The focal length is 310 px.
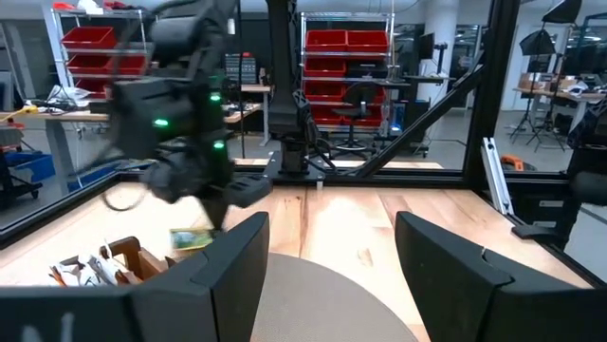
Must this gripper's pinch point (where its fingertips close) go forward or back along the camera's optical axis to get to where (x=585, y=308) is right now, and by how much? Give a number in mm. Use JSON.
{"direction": "back", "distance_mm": 68}

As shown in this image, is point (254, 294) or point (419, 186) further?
point (419, 186)

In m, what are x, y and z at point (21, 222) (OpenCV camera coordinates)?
(-0.404, 0.070, 0.431)

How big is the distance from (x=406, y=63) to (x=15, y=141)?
3930 millimetres

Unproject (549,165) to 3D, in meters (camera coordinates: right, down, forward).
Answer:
(2.448, -0.079, 3.053)

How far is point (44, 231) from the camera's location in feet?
1.447

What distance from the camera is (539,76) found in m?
3.891

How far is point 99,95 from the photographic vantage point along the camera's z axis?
2.402 meters

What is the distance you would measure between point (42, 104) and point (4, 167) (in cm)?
74.7

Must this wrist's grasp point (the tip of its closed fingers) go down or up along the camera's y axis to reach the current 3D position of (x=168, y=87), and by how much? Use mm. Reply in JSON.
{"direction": "up", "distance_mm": 109}

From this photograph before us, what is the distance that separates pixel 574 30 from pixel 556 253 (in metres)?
4.781

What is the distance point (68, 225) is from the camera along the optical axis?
0.458m

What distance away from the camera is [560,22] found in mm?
3594

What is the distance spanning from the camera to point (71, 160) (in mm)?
2421

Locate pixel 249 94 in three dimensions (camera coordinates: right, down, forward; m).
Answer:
(-0.653, -0.919, 3.572)

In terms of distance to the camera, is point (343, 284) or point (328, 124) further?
point (328, 124)

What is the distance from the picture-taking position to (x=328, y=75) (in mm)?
3880

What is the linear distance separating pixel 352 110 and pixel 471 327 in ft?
12.034

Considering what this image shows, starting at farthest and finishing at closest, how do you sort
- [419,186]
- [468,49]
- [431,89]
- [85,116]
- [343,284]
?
[468,49] > [431,89] > [85,116] > [419,186] > [343,284]

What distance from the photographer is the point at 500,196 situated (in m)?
0.528

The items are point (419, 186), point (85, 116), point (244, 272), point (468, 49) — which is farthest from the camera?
point (468, 49)

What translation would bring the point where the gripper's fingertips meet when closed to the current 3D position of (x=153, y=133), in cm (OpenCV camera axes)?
(-15.8, -5.8, 18.6)

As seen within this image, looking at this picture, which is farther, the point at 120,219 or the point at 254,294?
the point at 120,219

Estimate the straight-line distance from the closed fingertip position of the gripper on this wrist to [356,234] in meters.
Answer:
0.351

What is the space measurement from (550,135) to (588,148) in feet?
13.787

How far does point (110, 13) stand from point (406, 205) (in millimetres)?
4790

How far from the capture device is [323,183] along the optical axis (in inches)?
24.55
